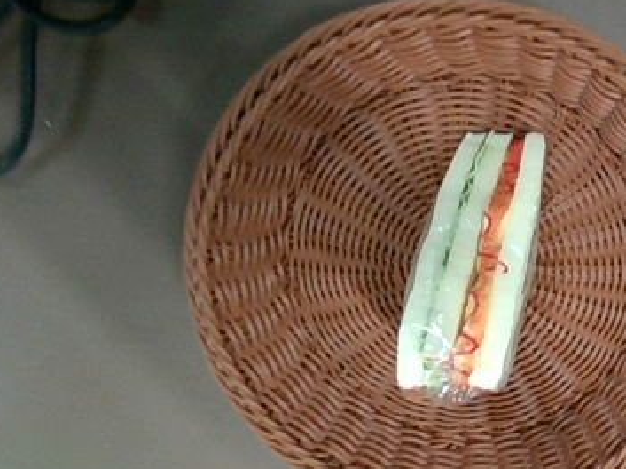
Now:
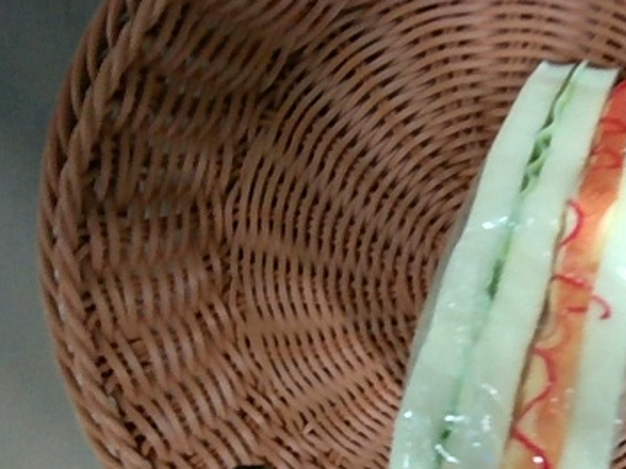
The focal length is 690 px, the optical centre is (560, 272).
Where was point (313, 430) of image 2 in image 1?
[348, 373]
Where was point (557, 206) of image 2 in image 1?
[478, 216]
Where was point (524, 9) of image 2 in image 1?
[455, 102]
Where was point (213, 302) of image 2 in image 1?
[280, 295]
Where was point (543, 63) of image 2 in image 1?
[469, 133]
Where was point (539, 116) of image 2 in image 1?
[467, 165]
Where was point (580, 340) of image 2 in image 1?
[491, 283]
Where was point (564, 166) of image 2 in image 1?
[482, 193]
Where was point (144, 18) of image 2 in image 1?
[241, 132]
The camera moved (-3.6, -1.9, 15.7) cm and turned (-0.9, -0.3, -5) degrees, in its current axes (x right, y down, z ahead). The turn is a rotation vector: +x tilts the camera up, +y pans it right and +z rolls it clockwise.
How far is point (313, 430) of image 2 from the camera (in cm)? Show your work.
Match in image 1: (348, 373)
Lens distortion: small
With the camera's turn undone = (348, 373) rotated by (0.9, 0.3, 5) degrees = (345, 343)
Shift in y = 343 − 430 = -87 px
Pixels from centre = 343 − 272 = 71 px
Depth = (focal length × move down − pixels from centre × move ahead) / shift = (690 × (-1.9) − 71 × 15.7) / (-87) = (-1311 − 1114.7) / (-87) = -2425.7 / (-87) = 27.9 cm
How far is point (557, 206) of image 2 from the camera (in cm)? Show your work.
Match in image 1: (478, 216)
Lens distortion: small
With the camera's turn undone = (478, 216) rotated by (0.9, 0.3, 5) degrees = (487, 198)
Shift in x = 487 − 557 = -70 px
Pixels from centre = 487 − 560 = -73 px
Depth = (focal length × move right − pixels from centre × move ahead) / shift = (690 × (-3.6) − (-73) × 15.7) / (-70) = (-2484 − (-1146.1)) / (-70) = -1337.9 / (-70) = 19.1 cm
